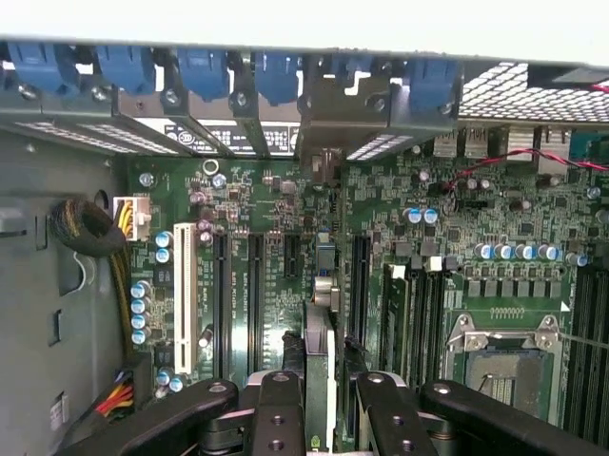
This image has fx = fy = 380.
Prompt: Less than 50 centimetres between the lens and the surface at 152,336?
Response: yes

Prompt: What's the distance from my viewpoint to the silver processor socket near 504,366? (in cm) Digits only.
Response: 23

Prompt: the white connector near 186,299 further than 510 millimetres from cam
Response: no

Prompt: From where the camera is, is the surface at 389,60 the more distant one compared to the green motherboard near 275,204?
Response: no

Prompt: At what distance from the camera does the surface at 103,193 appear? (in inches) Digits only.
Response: 8

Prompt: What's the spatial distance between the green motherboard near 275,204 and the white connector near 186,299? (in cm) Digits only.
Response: 7

